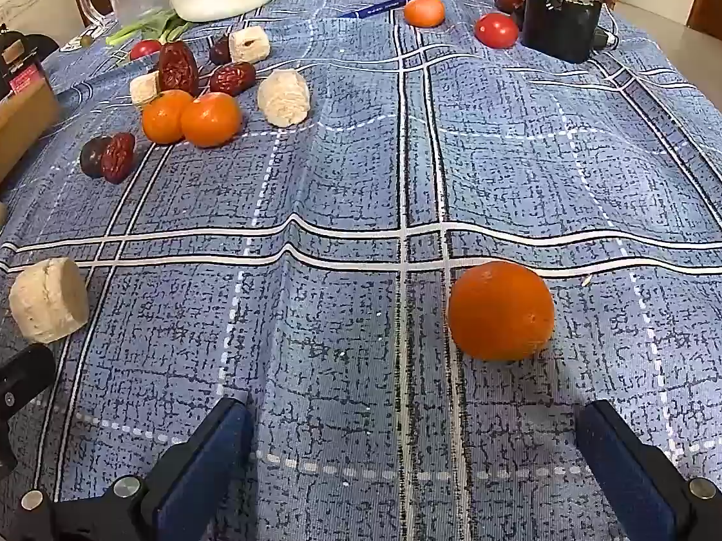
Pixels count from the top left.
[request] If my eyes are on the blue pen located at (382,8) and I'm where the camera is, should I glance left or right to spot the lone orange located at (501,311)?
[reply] right
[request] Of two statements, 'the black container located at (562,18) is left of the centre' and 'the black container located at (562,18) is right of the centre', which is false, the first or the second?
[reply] the first
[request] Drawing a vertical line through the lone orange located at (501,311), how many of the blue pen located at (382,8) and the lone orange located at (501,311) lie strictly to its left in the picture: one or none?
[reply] one
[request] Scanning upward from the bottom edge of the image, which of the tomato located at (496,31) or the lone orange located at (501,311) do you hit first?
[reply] the lone orange
